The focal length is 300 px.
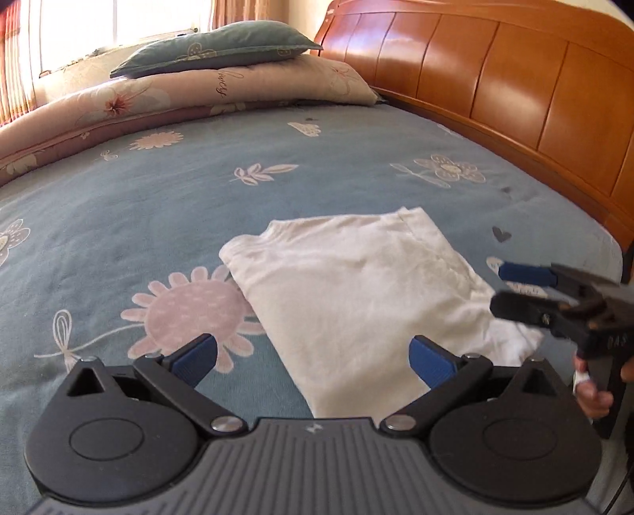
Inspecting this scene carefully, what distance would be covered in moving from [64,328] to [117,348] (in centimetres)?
8.0

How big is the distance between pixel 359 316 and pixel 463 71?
3.151 ft

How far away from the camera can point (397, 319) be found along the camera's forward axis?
0.24 m

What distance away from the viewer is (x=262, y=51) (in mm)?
780

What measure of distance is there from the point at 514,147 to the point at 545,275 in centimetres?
68.2

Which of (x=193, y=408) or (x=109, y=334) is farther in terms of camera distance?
(x=109, y=334)

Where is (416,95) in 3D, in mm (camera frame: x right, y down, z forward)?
(389, -649, 930)

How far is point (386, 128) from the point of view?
0.76 metres

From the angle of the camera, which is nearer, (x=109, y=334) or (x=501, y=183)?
(x=109, y=334)

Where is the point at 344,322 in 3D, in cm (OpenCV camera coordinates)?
(2.5, 4.5, 23.6)

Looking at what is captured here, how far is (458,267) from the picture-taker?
0.979 ft

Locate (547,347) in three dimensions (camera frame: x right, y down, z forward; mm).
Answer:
(263, 90, 246)

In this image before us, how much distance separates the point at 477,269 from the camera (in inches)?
13.02

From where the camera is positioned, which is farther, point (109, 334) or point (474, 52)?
point (474, 52)

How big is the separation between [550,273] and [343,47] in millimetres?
1507

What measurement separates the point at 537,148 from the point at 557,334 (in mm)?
781

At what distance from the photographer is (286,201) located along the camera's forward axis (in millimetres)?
419

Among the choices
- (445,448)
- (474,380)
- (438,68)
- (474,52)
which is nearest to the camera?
(445,448)

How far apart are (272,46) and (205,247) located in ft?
2.75

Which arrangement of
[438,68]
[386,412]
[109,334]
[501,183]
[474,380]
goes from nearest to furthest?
[474,380] → [386,412] → [109,334] → [501,183] → [438,68]

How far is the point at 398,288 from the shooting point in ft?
0.87

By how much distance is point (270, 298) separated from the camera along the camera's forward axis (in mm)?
247

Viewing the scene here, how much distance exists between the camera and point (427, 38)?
0.80 m
